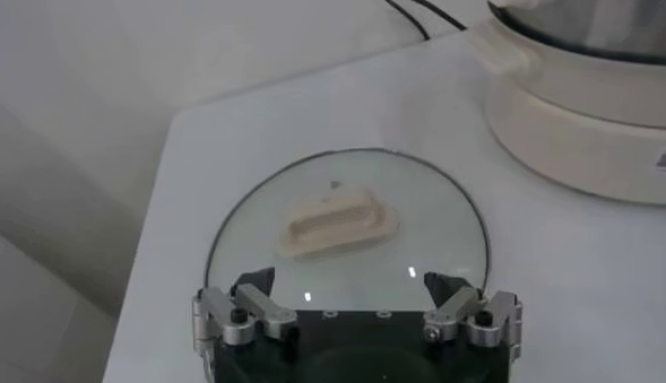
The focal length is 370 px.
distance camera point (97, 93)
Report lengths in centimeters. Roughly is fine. 57 centimeters
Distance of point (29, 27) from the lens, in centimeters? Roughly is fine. 50 centimeters
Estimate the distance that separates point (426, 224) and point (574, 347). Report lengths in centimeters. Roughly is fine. 15 centimeters
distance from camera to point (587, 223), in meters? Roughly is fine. 0.34 meters
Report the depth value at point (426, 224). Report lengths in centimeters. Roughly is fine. 36 centimeters
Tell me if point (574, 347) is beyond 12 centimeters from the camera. Yes
